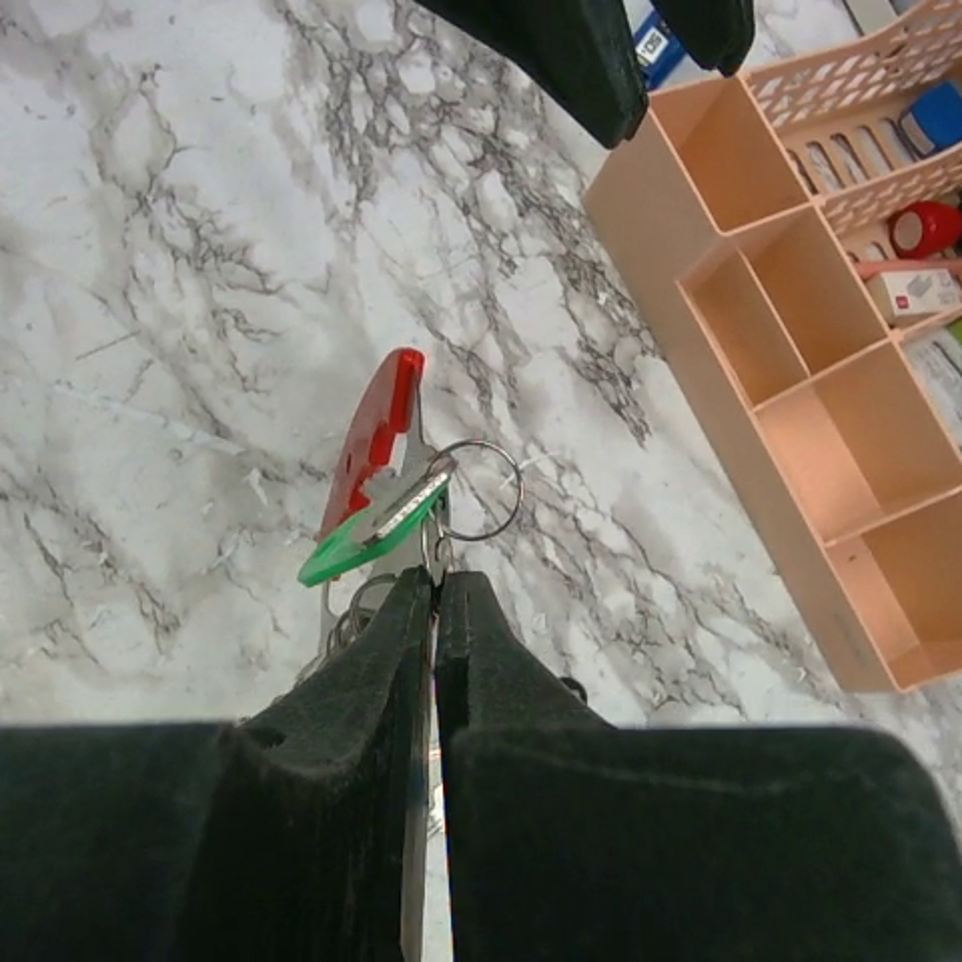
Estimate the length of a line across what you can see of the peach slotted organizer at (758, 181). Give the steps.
Actual size ≈ 36.0 cm
Opposite edges: (851, 45), (851, 686)
Apparent size = 686 - 45 = 641 px
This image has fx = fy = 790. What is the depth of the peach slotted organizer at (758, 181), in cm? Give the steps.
Distance from the camera = focal length × actual size / apparent size = 790 × 36.0 / 641 = 44.4 cm
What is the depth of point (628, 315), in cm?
46.1
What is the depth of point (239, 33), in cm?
44.6
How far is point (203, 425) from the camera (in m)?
0.386
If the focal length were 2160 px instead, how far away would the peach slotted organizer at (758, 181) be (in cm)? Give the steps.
Distance from the camera = focal length × actual size / apparent size = 2160 × 36.0 / 641 = 121.3 cm
